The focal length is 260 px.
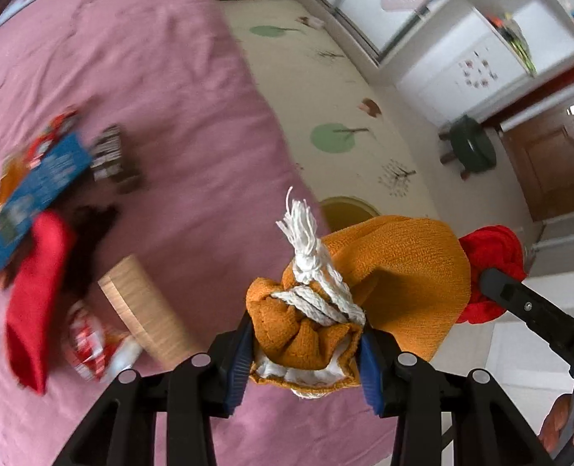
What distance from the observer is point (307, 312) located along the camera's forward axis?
0.086 meters

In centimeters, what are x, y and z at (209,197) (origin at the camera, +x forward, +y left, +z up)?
(27.1, 8.5, 4.0)

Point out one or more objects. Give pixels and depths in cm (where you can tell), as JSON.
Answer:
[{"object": "wood-patterned box", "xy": [144, 308], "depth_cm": 19.1}, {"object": "orange cloth bag", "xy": [391, 269], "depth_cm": 10.0}, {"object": "dark packet", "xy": [113, 157], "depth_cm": 22.0}, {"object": "white cord", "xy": [307, 257]}, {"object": "blue packet", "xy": [36, 190]}, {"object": "red cloth", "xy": [495, 253], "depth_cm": 10.9}]

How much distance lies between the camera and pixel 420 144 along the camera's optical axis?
118.3 centimetres

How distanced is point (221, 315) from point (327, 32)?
1.647 metres

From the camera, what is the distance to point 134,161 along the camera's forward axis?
0.240m

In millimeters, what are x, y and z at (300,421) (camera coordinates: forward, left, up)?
(228, -12, -207)

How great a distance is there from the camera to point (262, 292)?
0.323 ft

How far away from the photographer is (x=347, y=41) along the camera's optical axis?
3.712 feet

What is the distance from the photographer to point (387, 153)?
1070 mm

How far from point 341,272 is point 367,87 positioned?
1.373 m

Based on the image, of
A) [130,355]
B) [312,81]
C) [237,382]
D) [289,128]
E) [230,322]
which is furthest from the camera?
[312,81]

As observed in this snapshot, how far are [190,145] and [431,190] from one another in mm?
1190

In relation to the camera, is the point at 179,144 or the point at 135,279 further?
the point at 179,144

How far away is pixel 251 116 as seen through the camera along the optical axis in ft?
1.044

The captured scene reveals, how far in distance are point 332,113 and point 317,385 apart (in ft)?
3.689

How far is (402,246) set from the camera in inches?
3.89

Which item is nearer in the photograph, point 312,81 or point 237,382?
point 237,382
